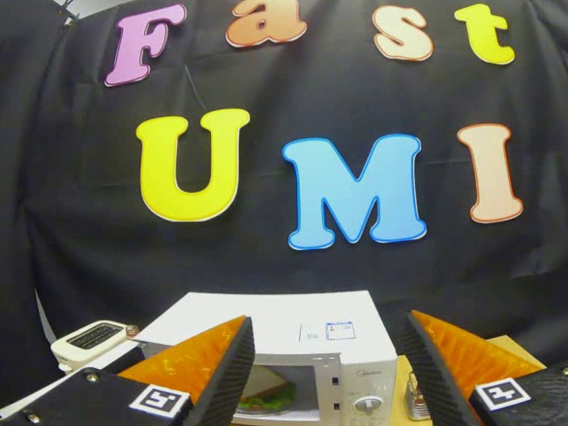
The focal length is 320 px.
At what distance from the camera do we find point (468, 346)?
9.9 centimetres

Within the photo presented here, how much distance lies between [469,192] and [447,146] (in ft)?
0.491

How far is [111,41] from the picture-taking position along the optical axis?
728 millimetres

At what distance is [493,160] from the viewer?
68.0 centimetres

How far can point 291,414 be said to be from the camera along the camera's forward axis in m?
0.460

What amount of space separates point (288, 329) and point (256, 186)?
0.399 m

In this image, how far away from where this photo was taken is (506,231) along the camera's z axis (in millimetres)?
680

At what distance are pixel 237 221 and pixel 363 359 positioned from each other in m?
0.485

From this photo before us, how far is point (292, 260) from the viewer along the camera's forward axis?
29.74 inches

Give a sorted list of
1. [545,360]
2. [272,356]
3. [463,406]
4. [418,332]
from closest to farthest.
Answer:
[463,406], [418,332], [272,356], [545,360]

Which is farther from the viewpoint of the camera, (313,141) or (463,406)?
(313,141)

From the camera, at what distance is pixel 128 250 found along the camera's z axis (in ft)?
2.526

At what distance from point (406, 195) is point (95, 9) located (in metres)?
2.277

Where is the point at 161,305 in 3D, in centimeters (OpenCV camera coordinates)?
(-34.3, 29.1, 77.4)

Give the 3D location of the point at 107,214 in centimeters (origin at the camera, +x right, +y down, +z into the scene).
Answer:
(-49.6, 1.5, 76.7)

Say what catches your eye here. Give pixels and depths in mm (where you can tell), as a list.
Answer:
- white microwave (319, 339): 445 mm
- metal utensil holder (417, 403): 429 mm
- white toaster (92, 339)

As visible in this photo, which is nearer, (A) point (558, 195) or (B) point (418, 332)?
(B) point (418, 332)

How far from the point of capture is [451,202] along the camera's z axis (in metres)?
0.711
